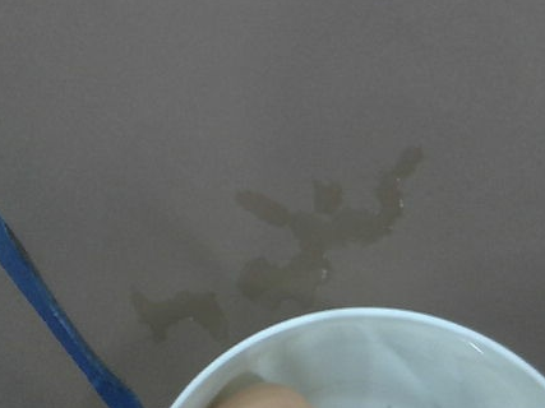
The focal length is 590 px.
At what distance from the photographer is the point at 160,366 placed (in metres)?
0.196

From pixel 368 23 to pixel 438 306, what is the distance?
0.305 ft

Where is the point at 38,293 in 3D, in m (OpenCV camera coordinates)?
(-0.079, 0.030, 0.200)

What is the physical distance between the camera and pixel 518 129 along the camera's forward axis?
0.186 meters

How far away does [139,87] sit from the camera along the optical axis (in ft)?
0.649

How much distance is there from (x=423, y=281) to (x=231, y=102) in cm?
8.4

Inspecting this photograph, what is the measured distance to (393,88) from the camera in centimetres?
19.0

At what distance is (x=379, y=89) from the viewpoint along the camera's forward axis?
190 millimetres

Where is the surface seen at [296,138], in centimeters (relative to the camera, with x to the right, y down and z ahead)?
(0.8, -2.1, 19.3)

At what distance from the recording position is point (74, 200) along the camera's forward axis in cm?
20.0

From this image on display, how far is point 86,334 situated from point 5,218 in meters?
0.048

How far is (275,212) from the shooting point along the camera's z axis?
0.634 feet

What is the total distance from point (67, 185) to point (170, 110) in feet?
0.142

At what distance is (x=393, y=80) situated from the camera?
0.623ft

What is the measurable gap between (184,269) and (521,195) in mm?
110

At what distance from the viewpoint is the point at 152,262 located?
19.7 centimetres

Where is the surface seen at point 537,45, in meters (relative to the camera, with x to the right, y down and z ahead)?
(0.083, -0.050, 0.186)

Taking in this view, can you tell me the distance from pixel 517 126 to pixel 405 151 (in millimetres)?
35
